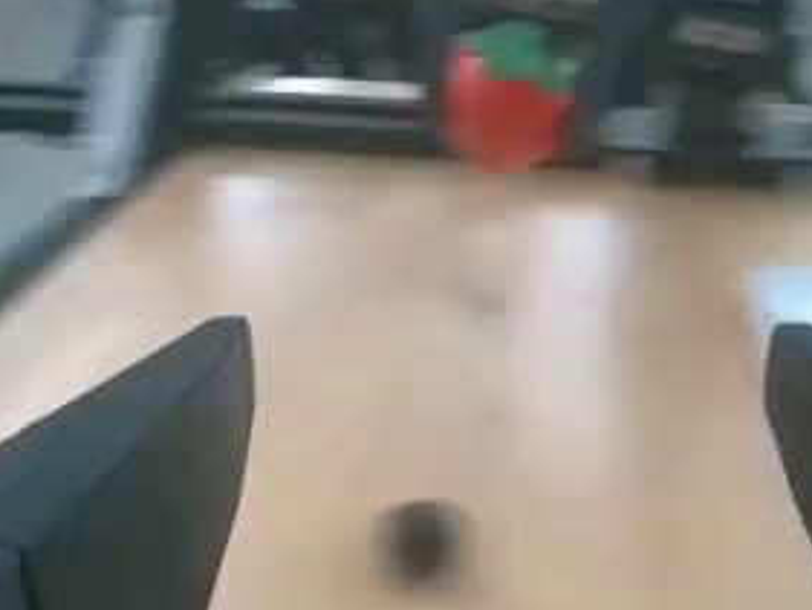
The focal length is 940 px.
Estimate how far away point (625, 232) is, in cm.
52.1
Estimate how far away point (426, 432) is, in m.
0.346
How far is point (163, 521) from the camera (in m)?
0.081
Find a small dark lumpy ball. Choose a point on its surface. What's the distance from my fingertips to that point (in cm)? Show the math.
Where the fingertips would meet: at (502, 381), depth ≈ 10.9 cm
Small dark lumpy ball: at (423, 524), depth ≈ 27.5 cm
Ahead = object depth - fingertip depth = 27.5 - 10.9 = 16.6 cm
Right of the fingertips ≈ -0.7 cm
Down from the fingertips ≈ 7.1 cm
Distance = sqrt(ahead^2 + right^2 + down^2) = sqrt(16.6^2 + (-0.7)^2 + 7.1^2) = 18.1 cm
